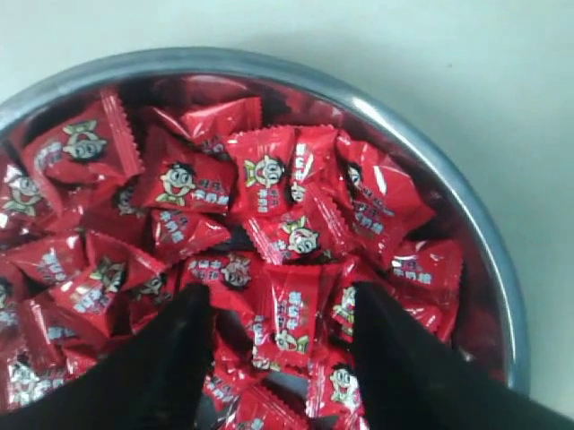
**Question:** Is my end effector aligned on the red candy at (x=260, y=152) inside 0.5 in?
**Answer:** no

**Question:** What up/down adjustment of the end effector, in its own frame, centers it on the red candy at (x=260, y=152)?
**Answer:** up: 2.9 cm

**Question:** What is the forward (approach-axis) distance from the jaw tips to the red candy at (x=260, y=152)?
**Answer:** around 6.2 cm

